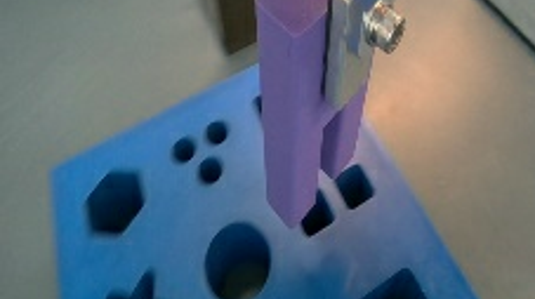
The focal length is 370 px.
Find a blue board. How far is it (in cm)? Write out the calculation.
Pixel: (168, 234)
Edge pixels: (58, 252), (444, 248)
Size in the image = sqrt((444 - 58)^2 + (252 - 248)^2) = 386 px
True size: about 25.2 cm
Depth = focal length * true size / size in the image = 370 * 25.2 / 386 = 24.2 cm
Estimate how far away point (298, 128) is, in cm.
14.3
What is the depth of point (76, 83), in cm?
38.1
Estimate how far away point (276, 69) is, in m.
0.128
